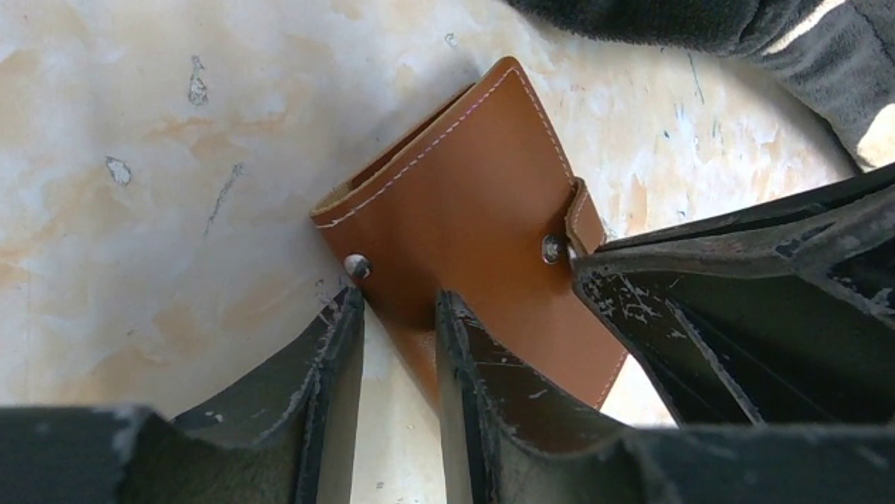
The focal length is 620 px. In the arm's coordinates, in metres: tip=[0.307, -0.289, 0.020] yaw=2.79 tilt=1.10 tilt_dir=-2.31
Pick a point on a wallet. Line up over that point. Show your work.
Wallet: pixel (461, 217)
Where the gripper would land: (394, 305)
Offset right in the picture ≈ 0.016 m
Offset up in the picture ≈ 0.022 m
Picture right, in the arm's axes = (cos(yaw), sin(yaw)) = (cos(2.79), sin(2.79)) = (-0.939, 0.344)
Picture up, in the arm's axes = (-sin(yaw), cos(yaw)) = (-0.344, -0.939)
Move = offset right * picture right + offset up * picture up = 0.016 * (-0.939, 0.344) + 0.022 * (-0.344, -0.939) = (-0.023, -0.015) m
New position = tip + move = (0.307, -0.289) + (-0.023, -0.015) = (0.284, -0.304) m
Distance to move = sqrt((-0.023)^2 + (-0.015)^2) = 0.027 m
Lined up before the move (within 0.02 m)? 0.027 >= 0.02, so no
